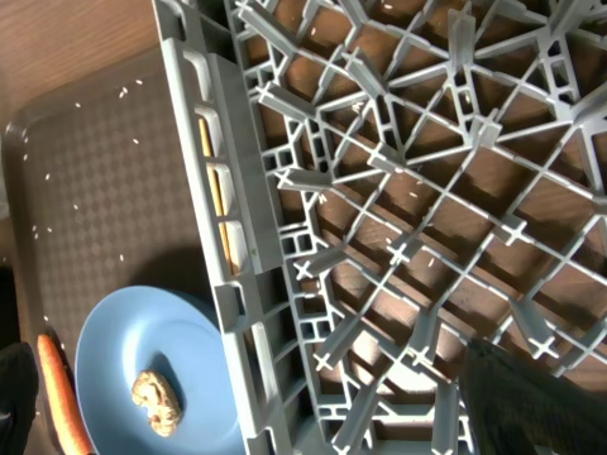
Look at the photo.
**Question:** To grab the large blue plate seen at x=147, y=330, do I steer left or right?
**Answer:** Left

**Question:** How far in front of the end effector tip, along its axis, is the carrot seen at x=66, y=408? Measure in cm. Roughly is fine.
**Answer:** 25 centimeters

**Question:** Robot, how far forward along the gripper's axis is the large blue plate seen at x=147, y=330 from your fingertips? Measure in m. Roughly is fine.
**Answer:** 0.25 meters

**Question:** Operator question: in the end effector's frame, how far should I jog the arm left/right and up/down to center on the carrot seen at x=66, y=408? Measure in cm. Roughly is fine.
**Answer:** Left by 20 centimeters; down by 29 centimeters

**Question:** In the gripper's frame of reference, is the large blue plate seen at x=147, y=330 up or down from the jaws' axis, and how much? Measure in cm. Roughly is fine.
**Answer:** Down by 19 centimeters

